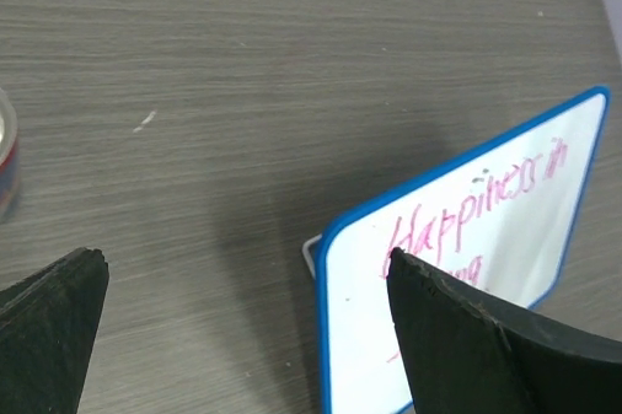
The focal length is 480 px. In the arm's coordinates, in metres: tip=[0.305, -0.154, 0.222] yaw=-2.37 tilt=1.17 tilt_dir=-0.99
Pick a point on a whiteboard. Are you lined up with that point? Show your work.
Whiteboard: pixel (489, 216)
Where the gripper would land if it went straight down: (126, 298)
Error right in the image ≈ 0.225 m
Error up in the image ≈ 0.055 m
Image right, in the arm's axes = (cos(yaw), sin(yaw)) = (cos(-2.37), sin(-2.37)) = (-0.717, -0.697)
Image up, in the arm's axes = (-sin(yaw), cos(yaw)) = (0.697, -0.717)
Move = error right × image right + error up × image up = 0.225 × (-0.717, -0.697) + 0.055 × (0.697, -0.717) = (-0.123, -0.196) m
New position = tip + move = (0.305, -0.154) + (-0.123, -0.196) = (0.182, -0.350) m
Length of the move = √((-0.123)² + (-0.196)²) = 0.231 m
Lined up (within 0.02 m)? 0.231 ≥ 0.02, so no
